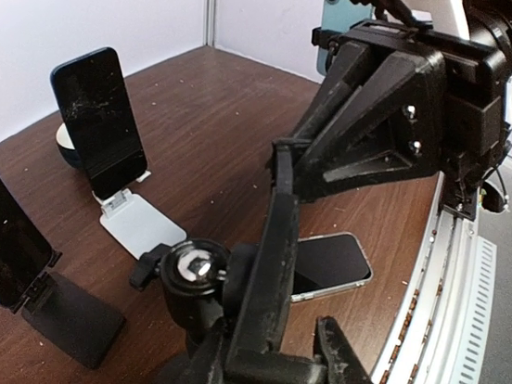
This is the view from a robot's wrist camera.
If the camera-carrying gripper advances 30 cm, do the fingertips stop short of the point even with the white stand at (144, 224)? Write 1 for yes and 0 for no.

0

Hey, the gripper's getting a bit close to the white stand at (144, 224) — which way should it scoot sideways to back off?

right

In the photo, does the white stand at (144, 224) lie right or left of the metal rail at (448, 291)?

left

If you start at the white stand at (144, 224) and move toward the metal rail at (448, 291) in the picture, do you go down or up?

down

